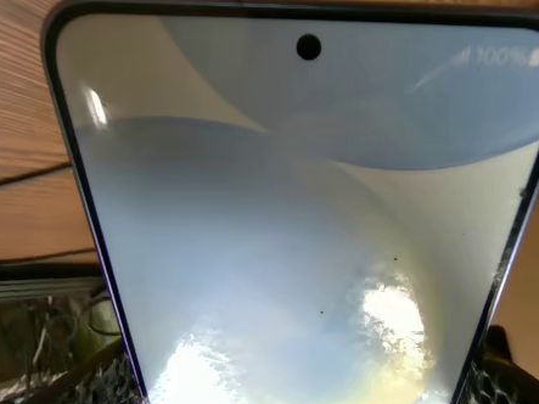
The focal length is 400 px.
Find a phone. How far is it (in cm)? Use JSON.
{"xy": [310, 140], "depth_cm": 6.2}
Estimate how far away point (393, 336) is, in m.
0.079
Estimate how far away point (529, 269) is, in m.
0.837
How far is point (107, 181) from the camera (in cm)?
6.6
